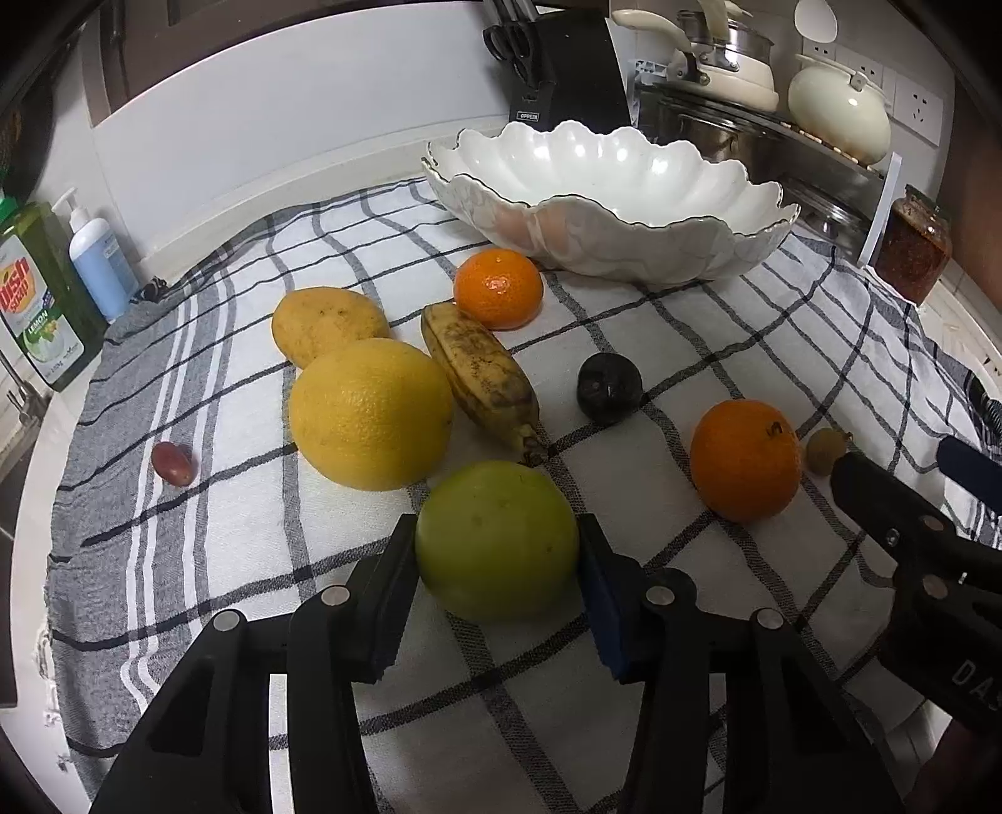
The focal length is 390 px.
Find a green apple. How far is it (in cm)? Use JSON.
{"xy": [496, 540], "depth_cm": 8.9}
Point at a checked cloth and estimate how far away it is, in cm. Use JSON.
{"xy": [689, 351], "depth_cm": 18.7}
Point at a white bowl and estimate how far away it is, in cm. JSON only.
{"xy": [739, 242], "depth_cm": 15.7}
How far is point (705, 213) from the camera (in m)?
0.277
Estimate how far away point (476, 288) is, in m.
0.181
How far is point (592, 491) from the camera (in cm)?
14.3
